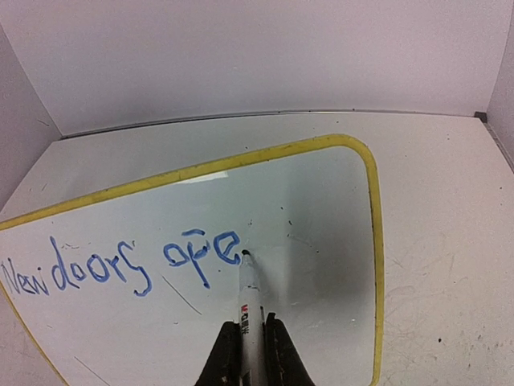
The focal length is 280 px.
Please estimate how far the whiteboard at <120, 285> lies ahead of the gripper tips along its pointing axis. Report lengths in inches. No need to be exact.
2 in
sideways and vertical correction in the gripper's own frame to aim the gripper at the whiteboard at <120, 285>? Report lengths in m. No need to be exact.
left 0.08 m, down 0.03 m
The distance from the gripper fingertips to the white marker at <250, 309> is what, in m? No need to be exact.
0.01 m
